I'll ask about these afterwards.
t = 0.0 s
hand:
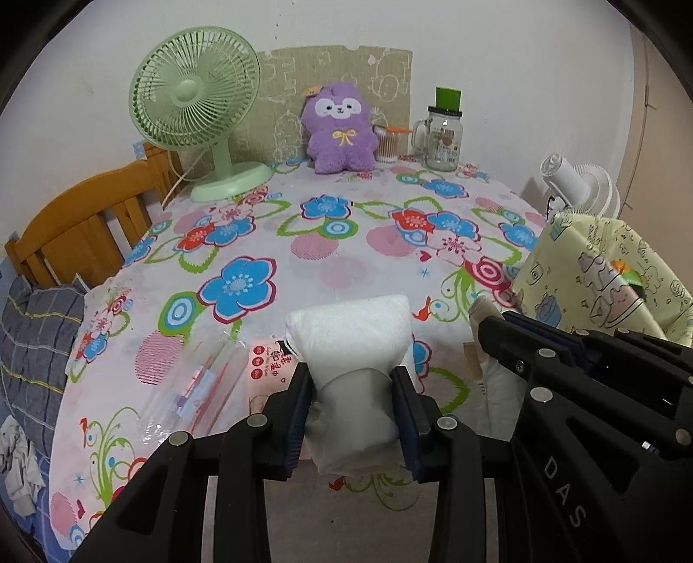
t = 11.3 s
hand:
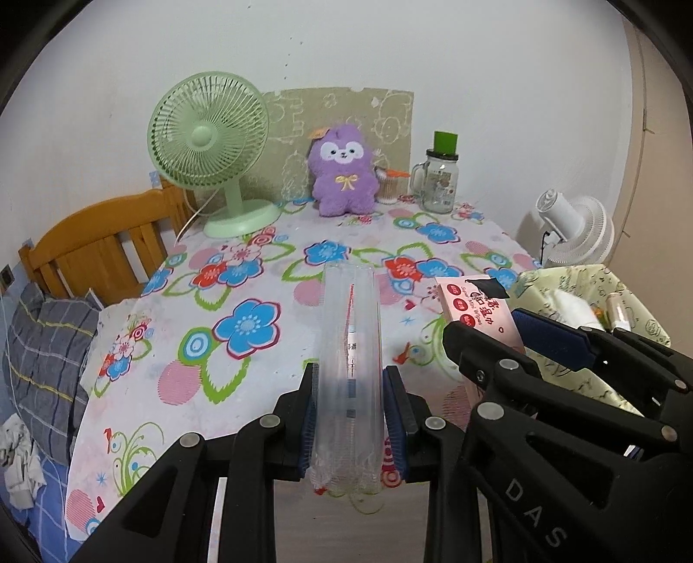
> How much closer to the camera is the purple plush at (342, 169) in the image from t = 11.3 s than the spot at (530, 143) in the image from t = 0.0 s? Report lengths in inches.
3.3in
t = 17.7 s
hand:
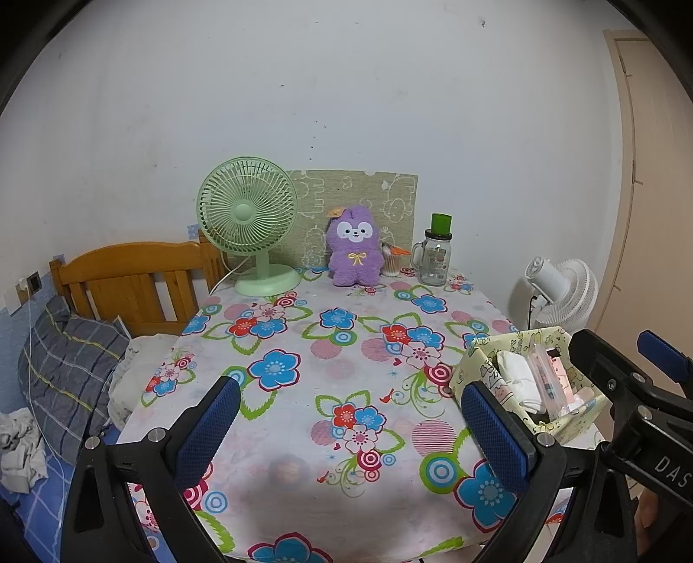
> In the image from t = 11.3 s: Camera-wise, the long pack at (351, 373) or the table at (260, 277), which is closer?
The long pack
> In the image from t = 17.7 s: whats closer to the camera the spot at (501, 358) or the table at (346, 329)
The spot at (501, 358)
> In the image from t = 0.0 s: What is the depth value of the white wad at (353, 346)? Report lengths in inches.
4.4in
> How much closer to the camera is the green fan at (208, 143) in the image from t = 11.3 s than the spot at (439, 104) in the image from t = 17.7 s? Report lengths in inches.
10.2in
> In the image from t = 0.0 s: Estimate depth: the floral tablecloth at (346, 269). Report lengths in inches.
10.2in
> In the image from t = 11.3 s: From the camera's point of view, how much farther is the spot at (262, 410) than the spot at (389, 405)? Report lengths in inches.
4.8in
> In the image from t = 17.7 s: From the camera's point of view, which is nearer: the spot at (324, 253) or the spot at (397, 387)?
The spot at (397, 387)
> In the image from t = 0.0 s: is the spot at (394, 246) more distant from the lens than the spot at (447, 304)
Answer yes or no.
Yes
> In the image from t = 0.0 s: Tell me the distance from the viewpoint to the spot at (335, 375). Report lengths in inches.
3.9in
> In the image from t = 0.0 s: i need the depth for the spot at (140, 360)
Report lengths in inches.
7.1in
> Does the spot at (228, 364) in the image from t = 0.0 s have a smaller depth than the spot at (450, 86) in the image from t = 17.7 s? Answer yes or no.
Yes
